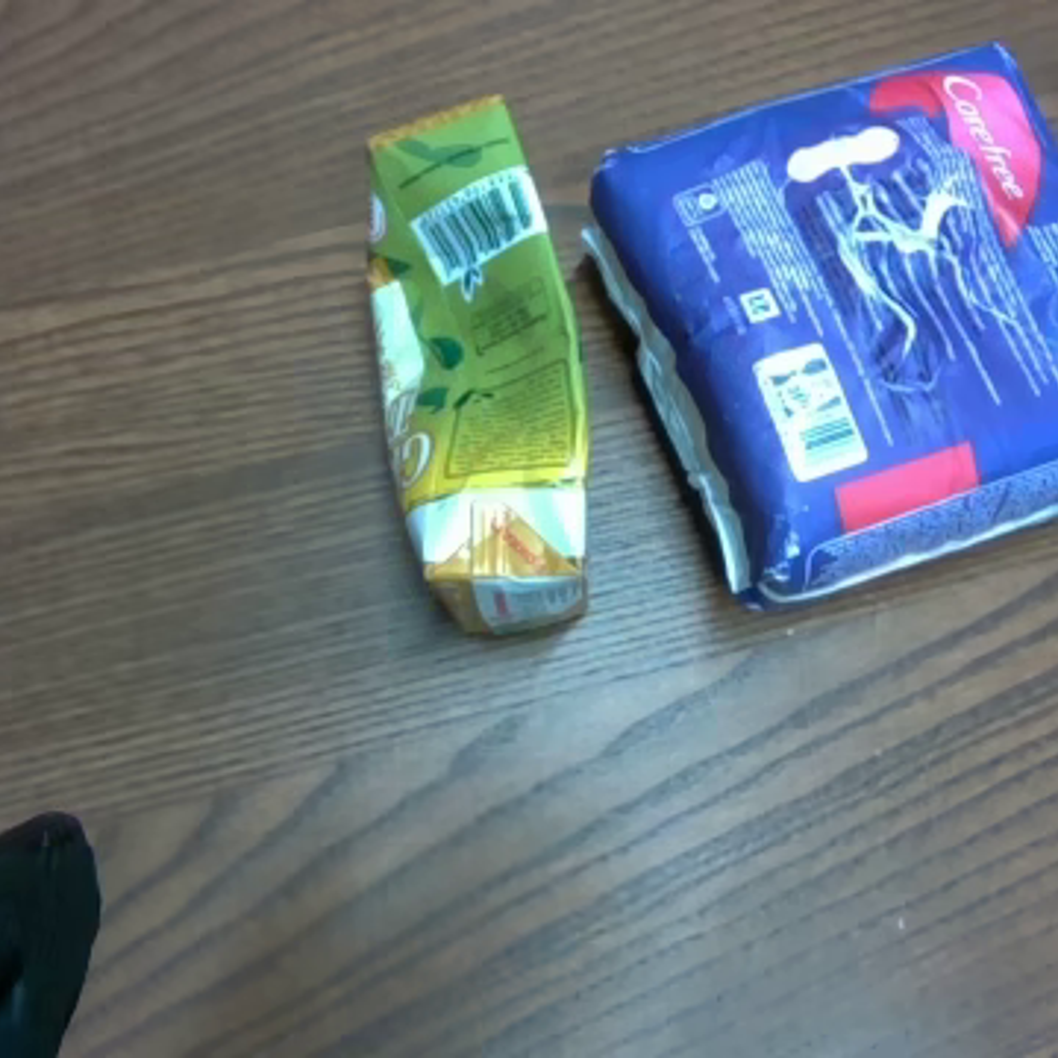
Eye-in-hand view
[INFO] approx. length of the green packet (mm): 136
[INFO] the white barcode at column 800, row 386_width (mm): 19
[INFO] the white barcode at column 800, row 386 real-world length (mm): 32
